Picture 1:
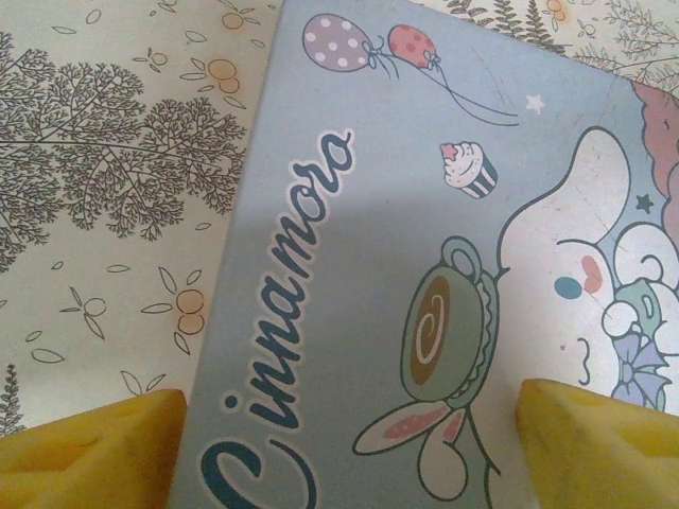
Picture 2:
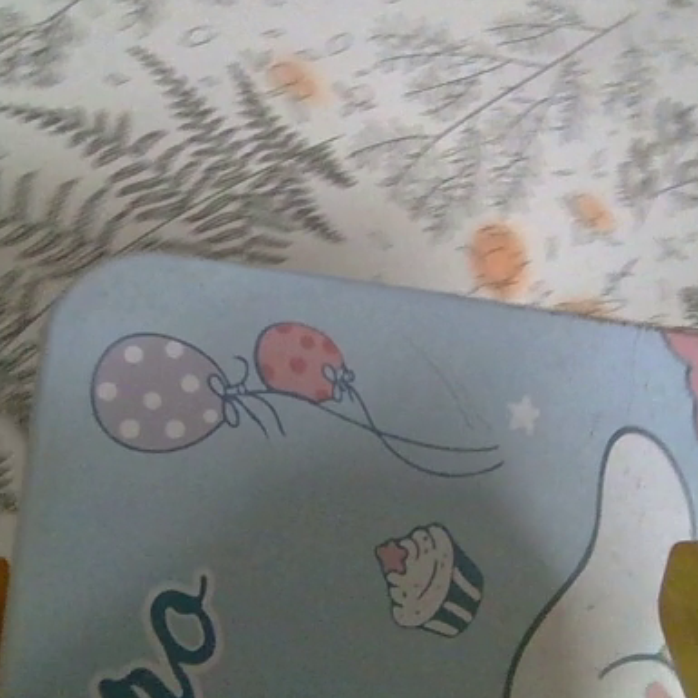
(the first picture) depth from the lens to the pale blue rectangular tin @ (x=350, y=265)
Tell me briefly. 8.8cm from the camera.
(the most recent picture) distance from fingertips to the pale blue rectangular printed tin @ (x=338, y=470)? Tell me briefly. Looks like 1.6cm.
